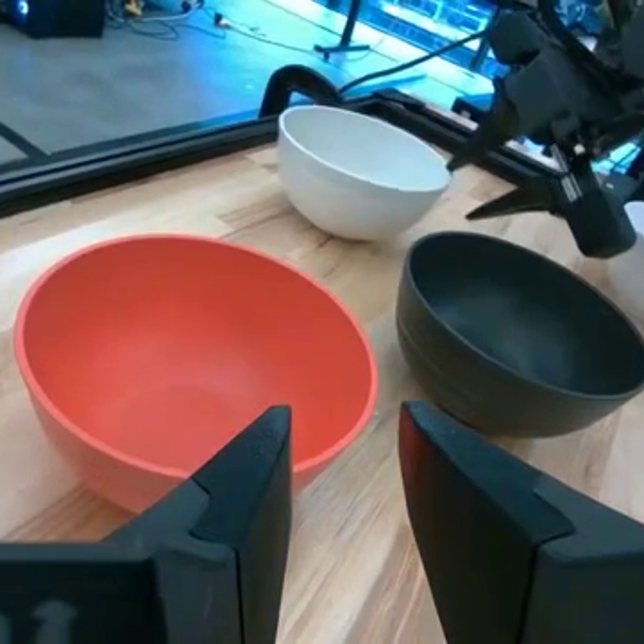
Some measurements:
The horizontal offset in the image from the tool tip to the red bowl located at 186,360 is 2.6 in left.
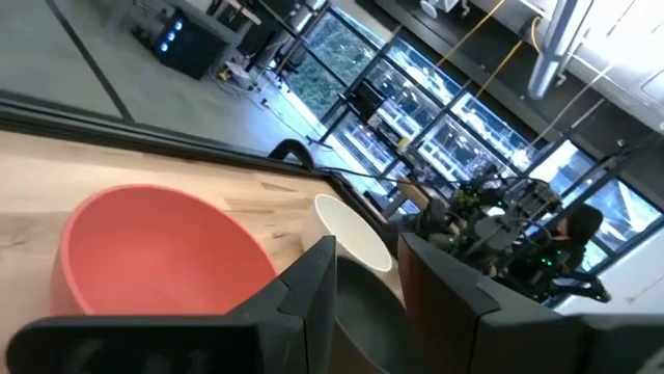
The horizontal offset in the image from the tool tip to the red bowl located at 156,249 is 6.0 in left.
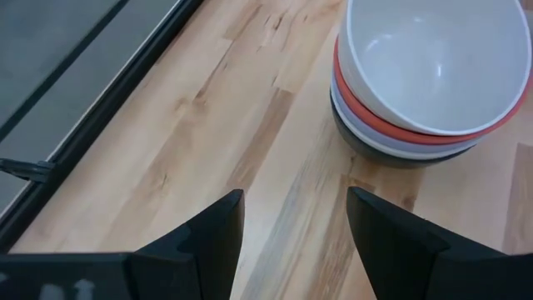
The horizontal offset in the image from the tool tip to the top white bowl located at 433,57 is 5.3 in right.
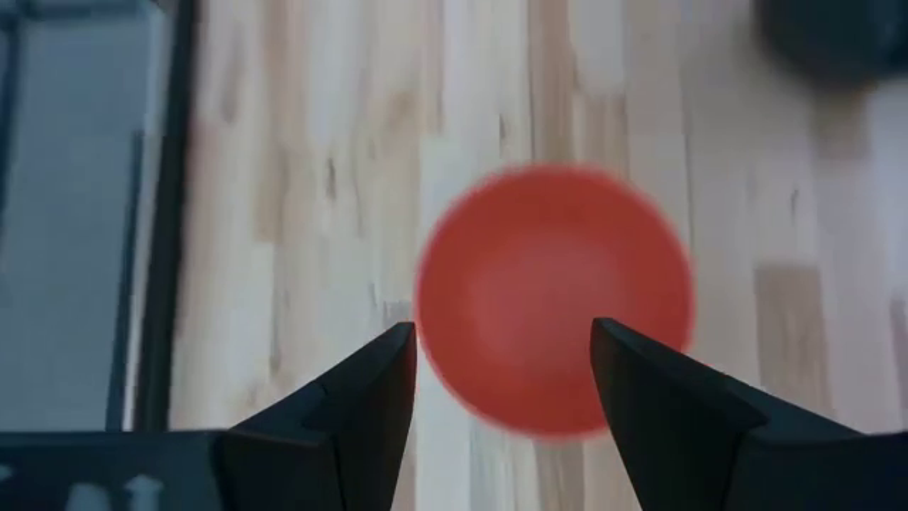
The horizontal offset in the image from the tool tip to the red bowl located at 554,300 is 2.2 in right.
